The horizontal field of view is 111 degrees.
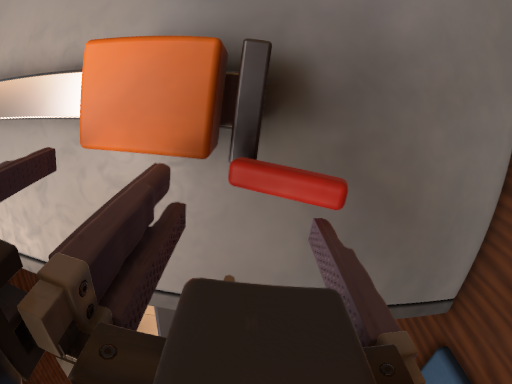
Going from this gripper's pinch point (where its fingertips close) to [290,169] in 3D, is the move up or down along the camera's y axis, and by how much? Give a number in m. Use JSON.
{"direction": "up", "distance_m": 0.033}

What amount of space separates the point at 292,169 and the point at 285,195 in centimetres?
1.6

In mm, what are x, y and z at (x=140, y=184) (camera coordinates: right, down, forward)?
(-54, -4, 117)

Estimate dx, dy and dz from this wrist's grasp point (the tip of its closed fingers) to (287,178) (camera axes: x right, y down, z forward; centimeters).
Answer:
(2.3, -2.7, -1.4)

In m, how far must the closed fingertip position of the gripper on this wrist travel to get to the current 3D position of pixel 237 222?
0.112

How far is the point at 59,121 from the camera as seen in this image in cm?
23.6

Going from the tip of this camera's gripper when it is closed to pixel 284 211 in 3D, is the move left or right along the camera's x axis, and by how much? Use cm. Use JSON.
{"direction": "right", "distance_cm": 3.4}

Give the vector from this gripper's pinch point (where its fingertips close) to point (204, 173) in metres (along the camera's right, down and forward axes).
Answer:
(-0.047, -0.038, 0.092)

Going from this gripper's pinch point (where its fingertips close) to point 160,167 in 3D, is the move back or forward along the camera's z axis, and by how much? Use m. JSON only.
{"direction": "back", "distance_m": 0.024}

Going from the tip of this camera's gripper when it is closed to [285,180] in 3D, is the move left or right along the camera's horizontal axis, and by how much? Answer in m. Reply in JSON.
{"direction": "right", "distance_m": 0.022}

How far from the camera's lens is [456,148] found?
25.2 cm

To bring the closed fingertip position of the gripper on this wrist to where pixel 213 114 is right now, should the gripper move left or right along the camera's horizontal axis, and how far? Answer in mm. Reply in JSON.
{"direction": "left", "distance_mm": 22}

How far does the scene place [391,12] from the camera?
0.669ft

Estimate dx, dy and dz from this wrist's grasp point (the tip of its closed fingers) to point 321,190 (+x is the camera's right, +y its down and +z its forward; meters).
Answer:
(0.042, -0.020, -0.019)

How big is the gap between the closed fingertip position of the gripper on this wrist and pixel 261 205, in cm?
10.5

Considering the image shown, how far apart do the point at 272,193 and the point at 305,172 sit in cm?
2.3

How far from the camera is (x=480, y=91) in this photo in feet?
0.746

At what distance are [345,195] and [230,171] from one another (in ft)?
0.234

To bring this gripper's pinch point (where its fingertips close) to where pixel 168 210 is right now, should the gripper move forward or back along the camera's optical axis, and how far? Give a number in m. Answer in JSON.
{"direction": "back", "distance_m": 0.020}

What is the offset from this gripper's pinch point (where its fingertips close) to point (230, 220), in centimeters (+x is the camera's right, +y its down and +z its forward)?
(-2.2, 1.0, 10.9)
